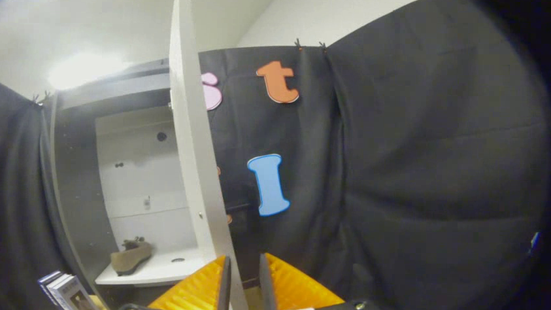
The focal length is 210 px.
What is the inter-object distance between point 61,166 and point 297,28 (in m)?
1.553

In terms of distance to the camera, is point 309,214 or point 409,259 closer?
point 409,259

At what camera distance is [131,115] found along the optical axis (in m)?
0.657

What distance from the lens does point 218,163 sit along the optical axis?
2.901 ft

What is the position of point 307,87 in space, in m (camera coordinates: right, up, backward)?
(0.167, 0.387, -1.018)

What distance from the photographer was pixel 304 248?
36.26 inches

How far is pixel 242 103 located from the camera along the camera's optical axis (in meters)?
0.935

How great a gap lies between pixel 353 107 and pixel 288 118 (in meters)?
0.316

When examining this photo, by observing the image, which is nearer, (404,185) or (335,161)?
(404,185)

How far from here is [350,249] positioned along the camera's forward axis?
0.981 metres

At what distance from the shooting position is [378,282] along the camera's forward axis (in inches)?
30.35

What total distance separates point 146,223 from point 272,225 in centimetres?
52.8

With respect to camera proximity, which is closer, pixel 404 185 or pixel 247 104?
pixel 404 185

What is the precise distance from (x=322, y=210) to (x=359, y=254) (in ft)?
1.144

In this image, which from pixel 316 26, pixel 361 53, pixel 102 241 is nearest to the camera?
pixel 102 241

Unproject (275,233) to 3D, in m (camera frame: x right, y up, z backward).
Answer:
(0.008, -0.401, -0.899)

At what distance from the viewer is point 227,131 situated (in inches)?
35.88

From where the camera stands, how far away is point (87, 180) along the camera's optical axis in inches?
17.93

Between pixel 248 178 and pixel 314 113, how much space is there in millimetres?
469

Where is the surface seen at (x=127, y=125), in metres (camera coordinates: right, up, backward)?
(-0.536, 0.137, -0.646)

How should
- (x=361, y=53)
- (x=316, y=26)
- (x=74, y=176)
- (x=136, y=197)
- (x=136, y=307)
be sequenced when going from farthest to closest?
1. (x=316, y=26)
2. (x=361, y=53)
3. (x=136, y=197)
4. (x=74, y=176)
5. (x=136, y=307)

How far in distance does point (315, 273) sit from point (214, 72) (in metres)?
1.254

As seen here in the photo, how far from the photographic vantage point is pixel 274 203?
0.913 meters
